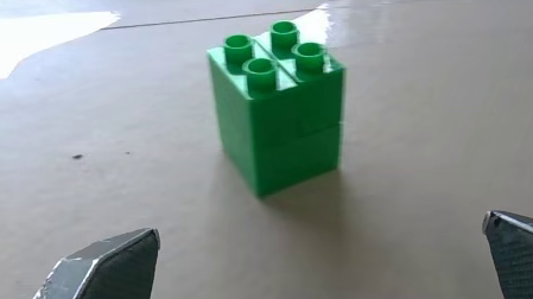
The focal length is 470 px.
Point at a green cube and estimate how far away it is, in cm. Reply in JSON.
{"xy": [278, 107], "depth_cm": 14.9}
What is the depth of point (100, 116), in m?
0.212
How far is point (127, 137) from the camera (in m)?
0.200
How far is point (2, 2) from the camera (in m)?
0.285
